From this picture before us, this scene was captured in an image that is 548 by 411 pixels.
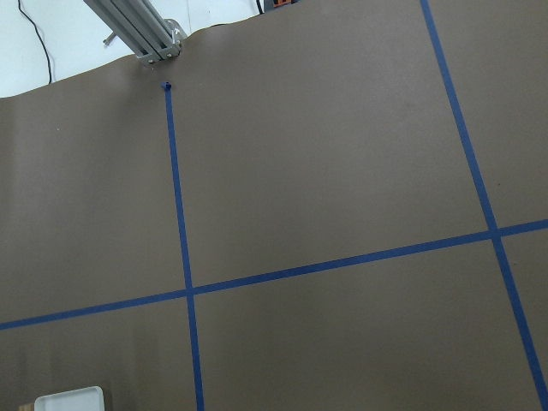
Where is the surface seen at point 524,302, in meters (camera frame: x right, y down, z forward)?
(0.281, 0.111, 0.444)

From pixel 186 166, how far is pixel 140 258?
150 millimetres

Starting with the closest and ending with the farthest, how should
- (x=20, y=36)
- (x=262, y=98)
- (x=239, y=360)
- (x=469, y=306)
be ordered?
(x=469, y=306), (x=239, y=360), (x=262, y=98), (x=20, y=36)

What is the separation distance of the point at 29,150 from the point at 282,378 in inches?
22.14

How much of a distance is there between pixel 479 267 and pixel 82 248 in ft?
1.813

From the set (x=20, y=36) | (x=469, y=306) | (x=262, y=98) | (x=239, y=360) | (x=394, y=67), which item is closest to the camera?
(x=469, y=306)

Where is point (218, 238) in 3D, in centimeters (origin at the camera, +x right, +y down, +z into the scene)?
(-7.9, 4.8, 55.5)

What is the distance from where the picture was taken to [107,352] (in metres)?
0.558

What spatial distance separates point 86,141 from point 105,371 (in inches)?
14.12

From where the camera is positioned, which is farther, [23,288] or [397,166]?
[23,288]

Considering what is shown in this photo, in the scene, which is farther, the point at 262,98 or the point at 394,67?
the point at 262,98

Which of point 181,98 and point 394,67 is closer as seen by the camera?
point 394,67

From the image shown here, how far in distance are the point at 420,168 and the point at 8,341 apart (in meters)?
0.653

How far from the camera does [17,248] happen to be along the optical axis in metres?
0.638

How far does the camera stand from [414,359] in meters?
0.459

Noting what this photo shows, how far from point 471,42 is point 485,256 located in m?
0.285

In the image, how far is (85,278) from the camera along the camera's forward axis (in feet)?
1.947

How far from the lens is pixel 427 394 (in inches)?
17.63

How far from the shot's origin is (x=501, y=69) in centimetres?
50.9

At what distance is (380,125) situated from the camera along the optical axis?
0.533 m

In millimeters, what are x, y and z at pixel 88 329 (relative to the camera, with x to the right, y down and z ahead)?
(-270, 181, 573)

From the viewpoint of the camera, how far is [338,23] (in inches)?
22.96

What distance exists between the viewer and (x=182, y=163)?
0.596 metres
